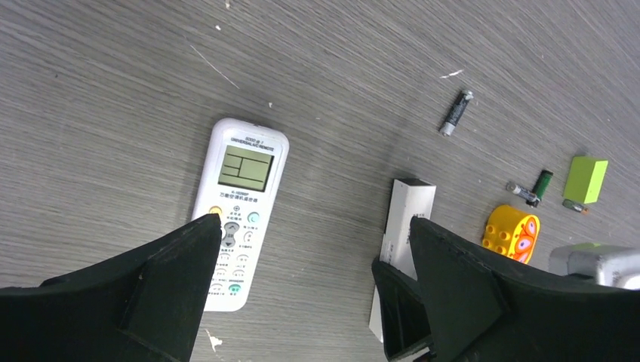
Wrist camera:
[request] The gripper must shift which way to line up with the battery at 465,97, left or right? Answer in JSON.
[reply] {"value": "right"}
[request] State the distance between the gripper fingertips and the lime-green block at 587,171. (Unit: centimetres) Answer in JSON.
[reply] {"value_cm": 37.4}
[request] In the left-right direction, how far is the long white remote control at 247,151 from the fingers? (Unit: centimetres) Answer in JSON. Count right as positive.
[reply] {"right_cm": -4.2}
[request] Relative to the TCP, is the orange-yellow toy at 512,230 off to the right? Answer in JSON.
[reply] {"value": true}
